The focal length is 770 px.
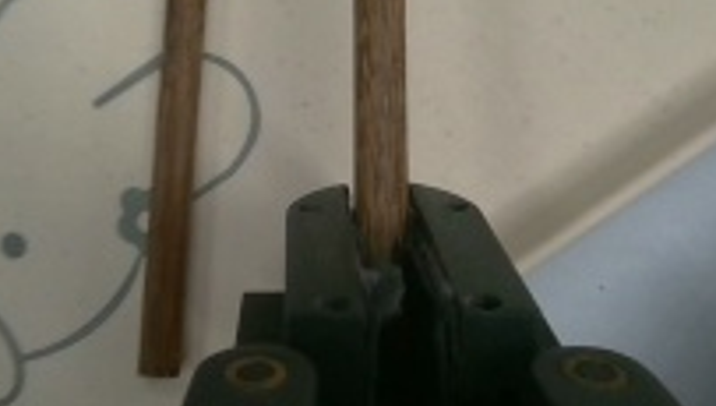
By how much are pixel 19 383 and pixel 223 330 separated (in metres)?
0.037

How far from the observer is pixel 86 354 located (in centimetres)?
13.2

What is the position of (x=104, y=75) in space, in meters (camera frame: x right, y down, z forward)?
(-0.044, -0.022, 0.131)

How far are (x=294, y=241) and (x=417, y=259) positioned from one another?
0.048 feet

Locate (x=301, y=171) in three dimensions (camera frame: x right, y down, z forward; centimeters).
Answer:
(-1.0, -0.6, 13.4)

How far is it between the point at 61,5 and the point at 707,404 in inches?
5.35

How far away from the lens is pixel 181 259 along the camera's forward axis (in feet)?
0.428

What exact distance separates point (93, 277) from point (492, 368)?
81 millimetres

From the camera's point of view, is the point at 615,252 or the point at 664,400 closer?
the point at 664,400

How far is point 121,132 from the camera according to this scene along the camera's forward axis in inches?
5.17

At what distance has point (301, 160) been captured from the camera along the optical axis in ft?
0.441

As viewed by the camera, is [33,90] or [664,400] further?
[33,90]

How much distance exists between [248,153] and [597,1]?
6.7cm

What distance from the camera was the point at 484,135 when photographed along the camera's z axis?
13.7 cm

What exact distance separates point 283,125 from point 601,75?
5.7 cm

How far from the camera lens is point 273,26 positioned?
0.133m

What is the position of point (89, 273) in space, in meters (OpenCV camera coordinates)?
(-0.047, 0.012, 0.131)

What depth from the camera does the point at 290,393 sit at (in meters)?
0.068

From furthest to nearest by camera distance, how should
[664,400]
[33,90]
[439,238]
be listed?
[33,90], [439,238], [664,400]

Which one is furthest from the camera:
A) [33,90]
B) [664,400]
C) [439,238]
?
[33,90]

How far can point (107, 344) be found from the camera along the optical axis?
0.132 meters

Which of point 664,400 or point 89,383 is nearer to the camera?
point 664,400

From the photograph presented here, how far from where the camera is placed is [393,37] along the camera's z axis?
0.096 m
